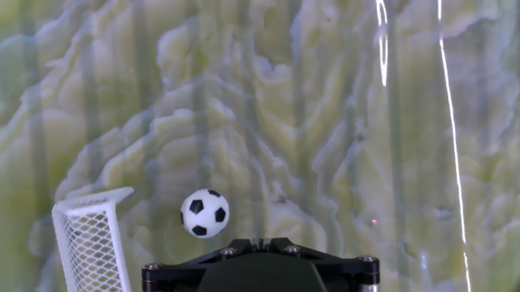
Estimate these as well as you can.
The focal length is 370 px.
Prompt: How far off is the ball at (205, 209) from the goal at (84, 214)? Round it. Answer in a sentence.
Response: The goal at (84, 214) and the ball at (205, 209) are 3 inches apart.

